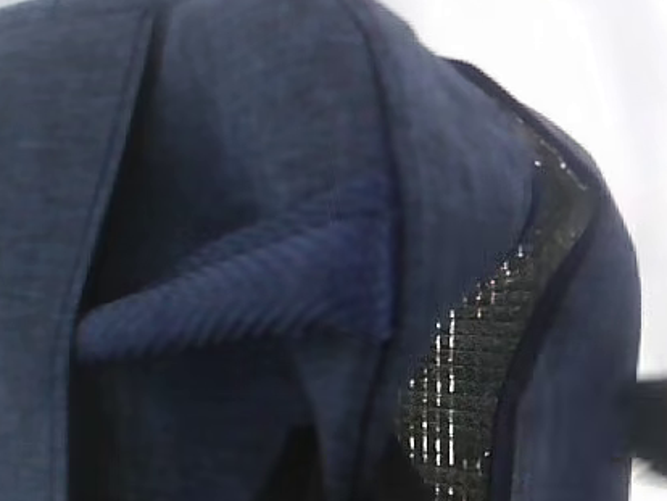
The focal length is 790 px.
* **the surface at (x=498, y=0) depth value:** 0.412 meters.
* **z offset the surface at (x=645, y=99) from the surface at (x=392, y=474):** 0.359 meters.
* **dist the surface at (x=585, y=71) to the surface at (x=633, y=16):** 0.054 meters.
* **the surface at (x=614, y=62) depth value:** 0.449 meters.
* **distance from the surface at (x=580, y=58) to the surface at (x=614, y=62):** 0.026 meters.
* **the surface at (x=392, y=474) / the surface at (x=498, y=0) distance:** 0.358 meters.
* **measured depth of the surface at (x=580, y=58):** 0.436 meters.
